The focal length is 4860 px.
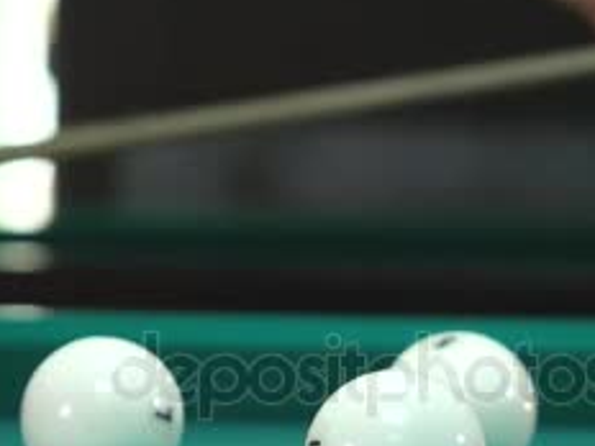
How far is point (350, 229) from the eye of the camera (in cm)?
1428

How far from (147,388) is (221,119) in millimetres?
1389

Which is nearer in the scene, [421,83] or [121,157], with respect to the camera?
[421,83]

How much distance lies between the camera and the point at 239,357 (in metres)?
6.80

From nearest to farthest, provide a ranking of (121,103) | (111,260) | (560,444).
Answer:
1. (560,444)
2. (111,260)
3. (121,103)

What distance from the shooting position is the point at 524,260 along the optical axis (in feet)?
46.0

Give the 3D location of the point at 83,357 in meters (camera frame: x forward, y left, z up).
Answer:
(5.34, 0.23, -0.15)

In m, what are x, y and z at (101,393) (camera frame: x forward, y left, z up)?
(5.15, 0.21, -0.18)

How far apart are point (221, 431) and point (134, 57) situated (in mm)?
11858

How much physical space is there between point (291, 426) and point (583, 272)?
638 cm

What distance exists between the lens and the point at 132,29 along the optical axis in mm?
18525

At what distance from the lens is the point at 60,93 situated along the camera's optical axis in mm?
18469

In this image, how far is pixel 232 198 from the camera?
18.7 m

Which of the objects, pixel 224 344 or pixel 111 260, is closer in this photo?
pixel 224 344

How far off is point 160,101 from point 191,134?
12001 mm

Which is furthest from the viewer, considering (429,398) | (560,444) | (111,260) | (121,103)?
(121,103)

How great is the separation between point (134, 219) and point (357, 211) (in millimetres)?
2937

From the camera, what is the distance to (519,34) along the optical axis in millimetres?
18461

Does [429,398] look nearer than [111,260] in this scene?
Yes

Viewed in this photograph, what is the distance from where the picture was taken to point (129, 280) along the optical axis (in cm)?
1256

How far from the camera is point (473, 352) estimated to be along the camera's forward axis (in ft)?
18.7

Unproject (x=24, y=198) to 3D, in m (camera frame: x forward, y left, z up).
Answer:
(18.47, 1.04, 0.09)

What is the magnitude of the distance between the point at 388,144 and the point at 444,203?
0.32 metres
